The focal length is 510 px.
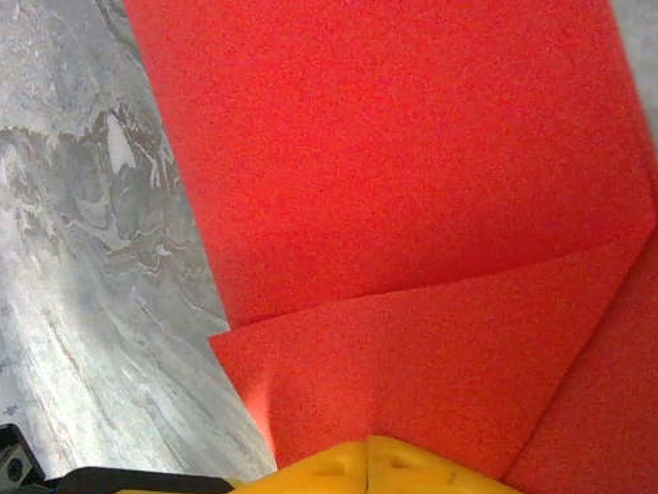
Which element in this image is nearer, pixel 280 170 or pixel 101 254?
pixel 280 170

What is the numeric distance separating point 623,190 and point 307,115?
0.05m

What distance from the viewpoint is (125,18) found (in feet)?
0.45

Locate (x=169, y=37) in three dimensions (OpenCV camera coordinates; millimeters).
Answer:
(-36, -47, 120)

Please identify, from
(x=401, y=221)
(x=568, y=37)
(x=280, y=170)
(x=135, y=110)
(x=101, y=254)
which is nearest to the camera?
(x=568, y=37)

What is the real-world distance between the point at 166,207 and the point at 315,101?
0.07 metres

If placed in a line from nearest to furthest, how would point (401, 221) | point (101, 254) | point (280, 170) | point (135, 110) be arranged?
point (401, 221) → point (280, 170) → point (135, 110) → point (101, 254)

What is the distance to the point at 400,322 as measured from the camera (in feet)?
0.26

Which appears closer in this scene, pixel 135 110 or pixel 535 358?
pixel 535 358

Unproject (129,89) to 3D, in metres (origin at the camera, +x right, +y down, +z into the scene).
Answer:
(-0.055, -0.043, 0.146)

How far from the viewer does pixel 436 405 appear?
77 millimetres

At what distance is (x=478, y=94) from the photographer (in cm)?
6.2

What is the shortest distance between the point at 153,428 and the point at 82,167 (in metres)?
0.10

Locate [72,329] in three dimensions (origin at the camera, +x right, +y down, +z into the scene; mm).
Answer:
(-140, 46, 285)

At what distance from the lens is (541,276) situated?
0.06 m

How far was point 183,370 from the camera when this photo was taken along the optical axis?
16.4 cm

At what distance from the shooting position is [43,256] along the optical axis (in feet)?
0.98

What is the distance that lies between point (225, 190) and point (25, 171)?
0.715ft

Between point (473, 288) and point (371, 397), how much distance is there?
3.2cm

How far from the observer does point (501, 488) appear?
0.07 meters

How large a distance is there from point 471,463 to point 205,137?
8.7 centimetres

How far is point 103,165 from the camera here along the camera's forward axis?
17.8 centimetres
